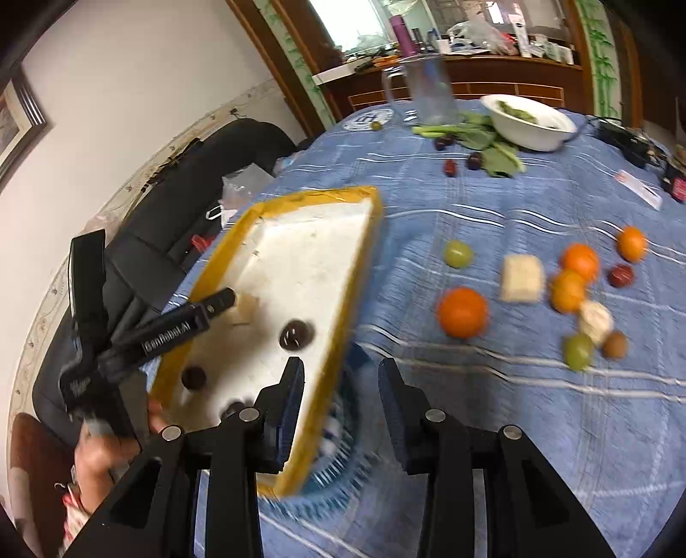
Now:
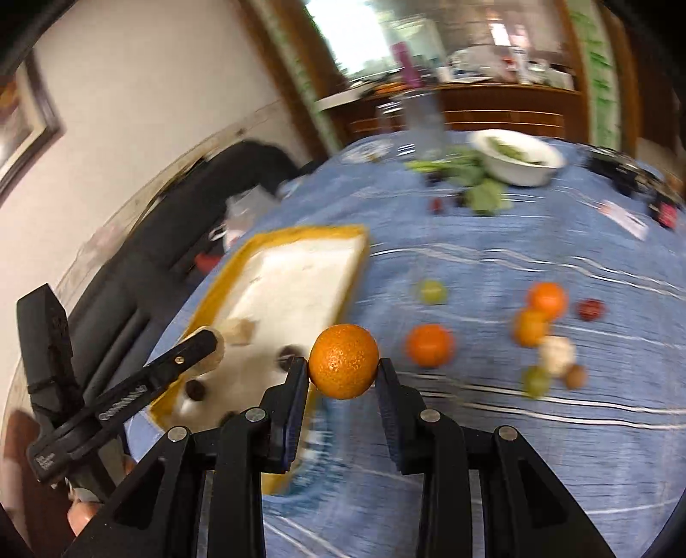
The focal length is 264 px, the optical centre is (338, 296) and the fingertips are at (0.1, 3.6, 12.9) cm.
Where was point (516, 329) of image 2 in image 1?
[550, 294]
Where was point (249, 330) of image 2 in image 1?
[251, 308]
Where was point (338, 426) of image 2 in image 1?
[362, 412]
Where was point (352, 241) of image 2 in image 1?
[363, 205]
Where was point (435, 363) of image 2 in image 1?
[469, 332]
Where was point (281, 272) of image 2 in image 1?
[285, 243]
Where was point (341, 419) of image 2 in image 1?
[364, 404]
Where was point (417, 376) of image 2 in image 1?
[448, 348]
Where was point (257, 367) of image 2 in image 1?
[261, 347]
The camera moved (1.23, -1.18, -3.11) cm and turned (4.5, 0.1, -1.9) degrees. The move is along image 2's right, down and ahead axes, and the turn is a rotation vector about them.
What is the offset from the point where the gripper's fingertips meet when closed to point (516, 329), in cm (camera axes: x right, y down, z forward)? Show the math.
In image 1: (550, 294)
Lens distortion: too large to triangulate
Depth ~ 17.7 cm
Right of the camera ~ 14.4 cm
Down from the camera ~ 2.7 cm
Offset = (right, down, depth) - fingertips = (14.4, 2.7, 17.7) - (0.1, 3.6, 12.9) = (14.3, -0.9, 4.8) cm
Between the fingers? no
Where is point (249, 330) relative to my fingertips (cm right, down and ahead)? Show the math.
In image 1: (251, 308)
Lens distortion: small
Corrected for the turn = (251, 308) rotated by (-4.5, -0.1, 1.9) degrees = (249, 326)
Disparity in y = 326 - 330 = -4 px, too small to triangulate
Depth ~ 30.1 cm
Right of the camera ~ -10.7 cm
Down from the camera ~ 4.1 cm
Offset = (right, down, depth) - fingertips = (-10.7, 4.1, 30.1) - (0.1, 3.6, 12.9) = (-10.8, 0.5, 17.2) cm
Between the fingers? no
